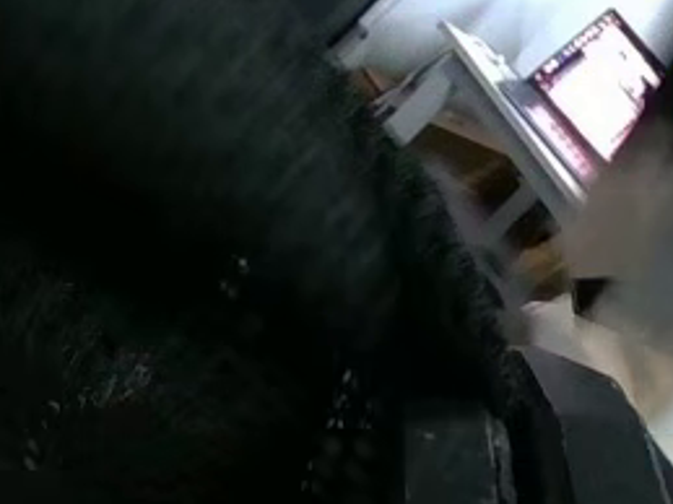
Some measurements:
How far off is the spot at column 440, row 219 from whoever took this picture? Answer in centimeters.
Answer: 8.0 cm
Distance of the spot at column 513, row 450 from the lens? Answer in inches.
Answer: 2.9 in
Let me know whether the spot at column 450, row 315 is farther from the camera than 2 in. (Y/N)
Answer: Y
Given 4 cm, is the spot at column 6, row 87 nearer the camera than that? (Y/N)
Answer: N
